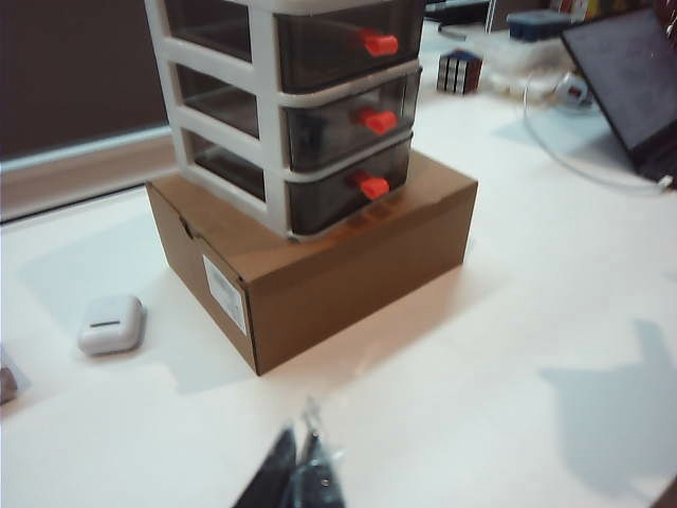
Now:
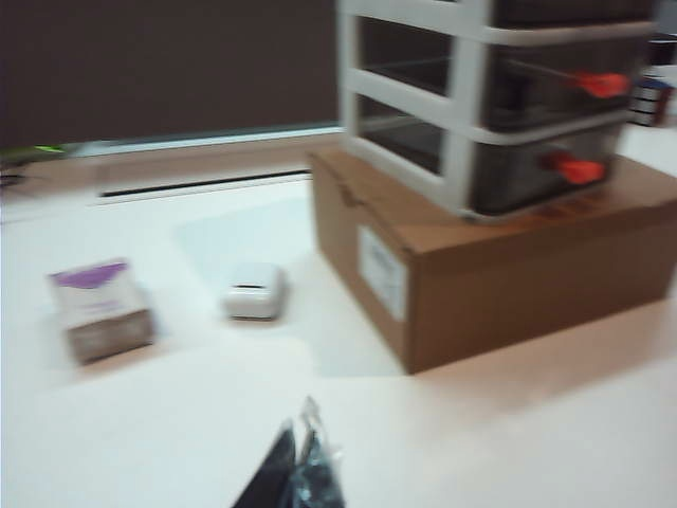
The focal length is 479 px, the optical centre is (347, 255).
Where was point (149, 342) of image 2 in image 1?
[12, 397]
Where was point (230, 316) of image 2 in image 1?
[91, 355]
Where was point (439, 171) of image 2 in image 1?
[265, 200]
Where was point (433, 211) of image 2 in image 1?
[263, 236]
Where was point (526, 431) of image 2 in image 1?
[357, 401]
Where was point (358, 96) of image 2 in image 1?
[185, 131]
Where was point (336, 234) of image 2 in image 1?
[184, 258]
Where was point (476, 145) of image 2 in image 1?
[287, 184]
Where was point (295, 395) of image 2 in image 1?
[164, 415]
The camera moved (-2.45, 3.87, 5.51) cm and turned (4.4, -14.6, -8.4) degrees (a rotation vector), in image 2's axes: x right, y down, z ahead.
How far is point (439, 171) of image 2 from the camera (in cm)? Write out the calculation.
In image 1: (265, 200)
Lens distortion: small
Without the rotation = (265, 200) rotated by (-4.4, 14.6, 8.4) degrees = (394, 235)
Parallax in y = 235 - 171 = 64 px
Pixels from centre = 235 - 255 = -20 px
Depth = (focal length × move down - pixels from centre × move ahead) / parallax = (479 × 3.87 - (-20) × 5.51) / 64 = (1853.73 - (-110.2)) / 64 = 1963.93 / 64 = 30.7 cm
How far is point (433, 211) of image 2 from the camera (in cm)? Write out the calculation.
In image 1: (263, 236)
Lens distortion: small
Without the rotation = (263, 236) rotated by (-4.4, 14.6, 8.4) degrees = (387, 270)
Parallax in y = 270 - 211 = 59 px
Pixels from centre = 270 - 255 = 15 px
Depth = (focal length × move down - pixels from centre × move ahead) / parallax = (479 × 3.87 - 15 × 5.51) / 59 = (1853.73 - 82.65) / 59 = 1771.08 / 59 = 30.0 cm
